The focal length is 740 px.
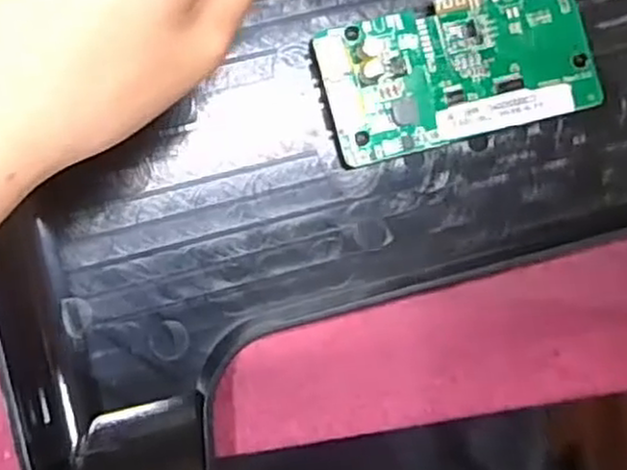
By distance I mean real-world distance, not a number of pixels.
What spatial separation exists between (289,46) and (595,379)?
0.159 meters

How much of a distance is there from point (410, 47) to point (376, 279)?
0.080 metres

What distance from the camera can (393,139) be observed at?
0.257 meters

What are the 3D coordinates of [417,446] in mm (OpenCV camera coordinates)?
(56, 116, 432)

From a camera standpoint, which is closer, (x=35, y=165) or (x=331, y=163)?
(x=35, y=165)

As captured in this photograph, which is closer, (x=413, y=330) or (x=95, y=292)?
(x=95, y=292)

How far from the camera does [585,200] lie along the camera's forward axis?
27.9 cm

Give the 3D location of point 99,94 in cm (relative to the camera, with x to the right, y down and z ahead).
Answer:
(-4.9, -3.2, 16.4)

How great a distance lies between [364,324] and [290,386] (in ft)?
0.109

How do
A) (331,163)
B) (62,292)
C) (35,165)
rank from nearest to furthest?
1. (35,165)
2. (62,292)
3. (331,163)

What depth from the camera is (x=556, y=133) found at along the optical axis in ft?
0.907

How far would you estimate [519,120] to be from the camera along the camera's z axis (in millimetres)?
269

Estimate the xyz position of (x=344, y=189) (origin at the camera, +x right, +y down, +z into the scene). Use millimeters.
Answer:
(10, -16, 259)

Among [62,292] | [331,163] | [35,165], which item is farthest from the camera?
[331,163]

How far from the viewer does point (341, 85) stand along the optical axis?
0.252 m

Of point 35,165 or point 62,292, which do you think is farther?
point 62,292

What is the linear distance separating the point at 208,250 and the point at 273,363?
45mm

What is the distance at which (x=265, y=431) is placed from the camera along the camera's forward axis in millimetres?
255

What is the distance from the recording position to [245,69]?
0.251 meters

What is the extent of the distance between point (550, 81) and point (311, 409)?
141 millimetres

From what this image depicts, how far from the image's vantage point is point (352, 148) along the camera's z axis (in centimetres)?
25.6

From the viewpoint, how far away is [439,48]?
262mm

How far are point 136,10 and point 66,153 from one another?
0.121 ft
